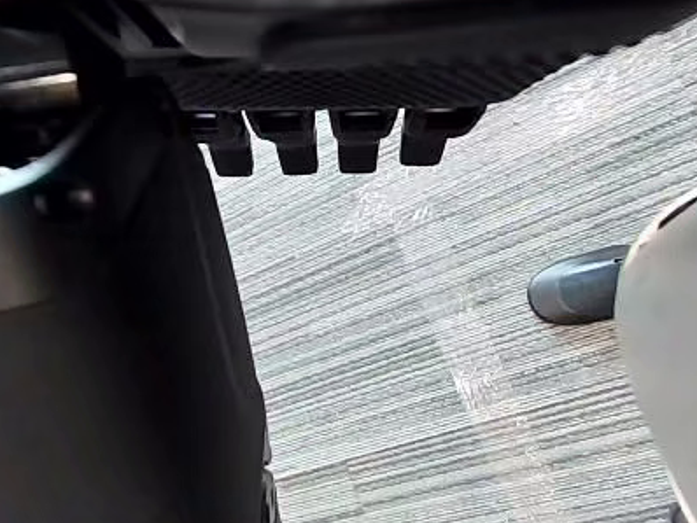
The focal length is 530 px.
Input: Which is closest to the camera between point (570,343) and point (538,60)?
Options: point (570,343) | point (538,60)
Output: point (538,60)
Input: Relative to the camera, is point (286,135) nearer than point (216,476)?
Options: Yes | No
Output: No
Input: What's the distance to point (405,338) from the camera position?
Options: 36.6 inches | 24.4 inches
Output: 24.4 inches
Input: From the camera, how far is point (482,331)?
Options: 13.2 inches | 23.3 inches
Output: 23.3 inches
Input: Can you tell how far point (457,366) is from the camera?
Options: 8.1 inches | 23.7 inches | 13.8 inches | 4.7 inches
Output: 23.7 inches
